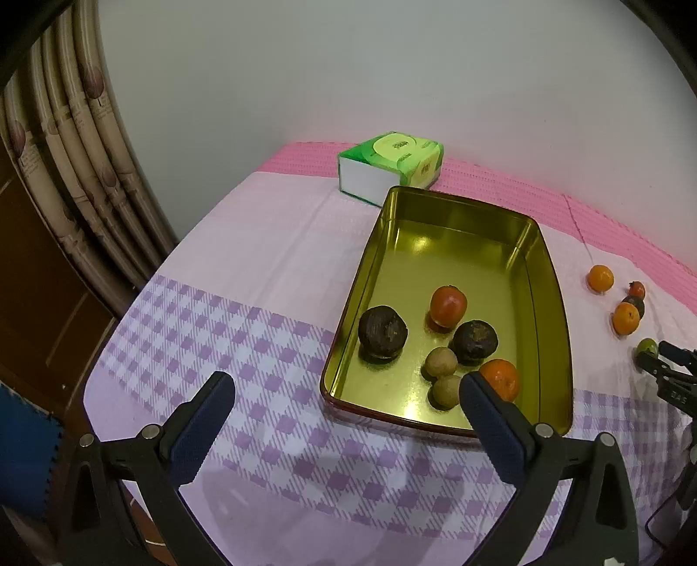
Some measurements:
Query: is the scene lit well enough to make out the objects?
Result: Yes, it's well lit.
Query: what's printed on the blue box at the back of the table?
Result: The box is green and white, not blue.
Query: Going by depth from the camera, is the red tomato at (449, 306) the nearer one relative to the orange at (501, 379)? Reply YES or NO.
Result: NO
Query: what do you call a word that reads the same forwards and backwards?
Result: It's called a palindrome.
Query: what depth is the point at (198, 101) at
Tell me briefly.
Result: 45.2 cm from the camera.
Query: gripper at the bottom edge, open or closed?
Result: Open.
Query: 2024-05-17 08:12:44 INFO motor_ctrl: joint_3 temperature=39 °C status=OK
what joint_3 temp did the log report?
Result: The log reported a joint_3 temperature of 39 °C.
